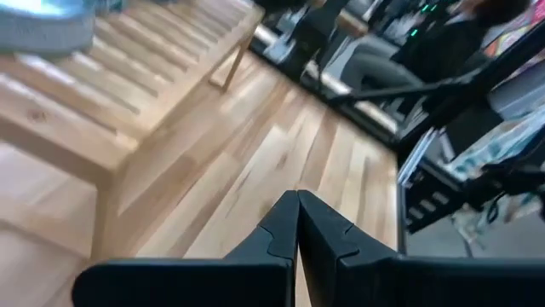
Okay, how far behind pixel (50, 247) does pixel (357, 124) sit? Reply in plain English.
That's about 46.8 cm.
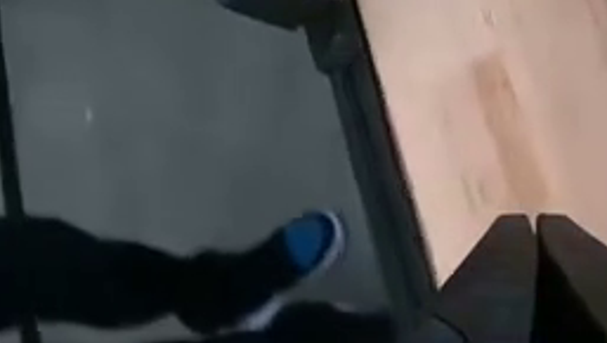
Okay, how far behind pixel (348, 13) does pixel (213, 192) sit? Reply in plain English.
That's about 131.9 cm.
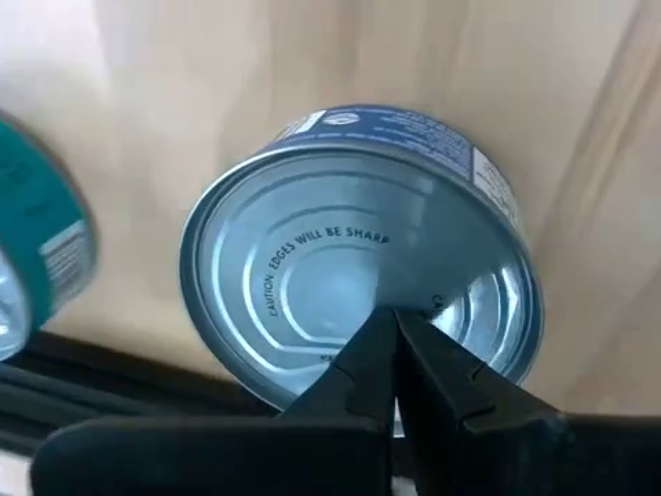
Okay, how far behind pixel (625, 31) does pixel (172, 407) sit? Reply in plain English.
That's about 9.7 cm.
